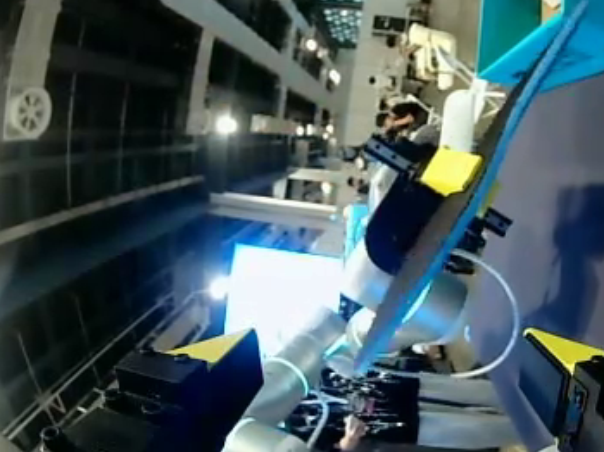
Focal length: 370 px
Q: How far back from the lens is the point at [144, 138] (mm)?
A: About 5071 mm
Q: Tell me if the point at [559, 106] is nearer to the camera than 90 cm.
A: Yep
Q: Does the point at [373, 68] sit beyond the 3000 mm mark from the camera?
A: Yep
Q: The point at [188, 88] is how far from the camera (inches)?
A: About 221.5 in
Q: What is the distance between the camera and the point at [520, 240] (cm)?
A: About 65.1 cm
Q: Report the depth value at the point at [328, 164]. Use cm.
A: About 713.3 cm
